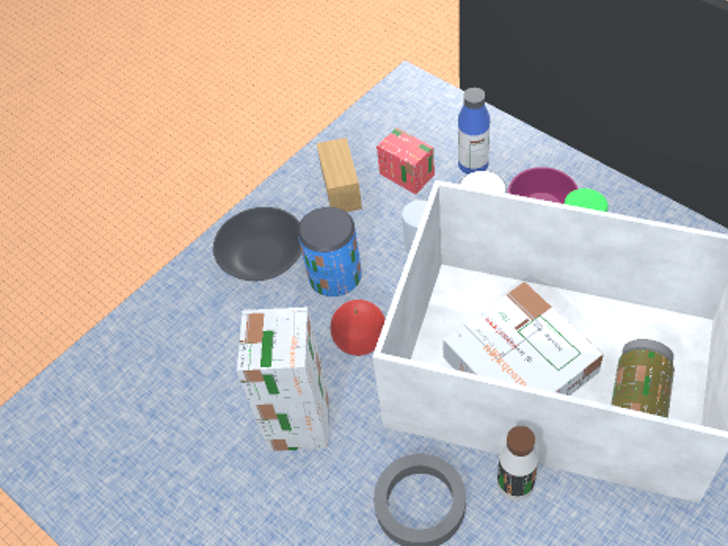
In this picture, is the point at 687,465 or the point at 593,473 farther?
the point at 593,473

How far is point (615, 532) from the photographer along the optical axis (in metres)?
1.030

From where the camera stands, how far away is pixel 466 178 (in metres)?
1.193

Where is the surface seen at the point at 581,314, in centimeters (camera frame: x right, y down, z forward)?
(28.7, 5.5, 119.6)

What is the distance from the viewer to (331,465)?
111.0 centimetres

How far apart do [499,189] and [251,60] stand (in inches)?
69.98

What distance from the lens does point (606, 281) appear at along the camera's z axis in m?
1.179

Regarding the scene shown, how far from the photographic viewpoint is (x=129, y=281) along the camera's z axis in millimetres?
2344

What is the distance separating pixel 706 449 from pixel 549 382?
0.211 metres

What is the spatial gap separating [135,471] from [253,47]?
1.935 m

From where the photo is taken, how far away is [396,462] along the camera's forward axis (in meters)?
1.079

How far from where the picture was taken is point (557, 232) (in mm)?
1130

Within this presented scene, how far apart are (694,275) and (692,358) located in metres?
0.110

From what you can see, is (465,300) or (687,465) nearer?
(687,465)

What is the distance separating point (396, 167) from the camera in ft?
4.350

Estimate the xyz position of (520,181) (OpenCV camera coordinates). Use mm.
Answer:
(226, -133, 1311)
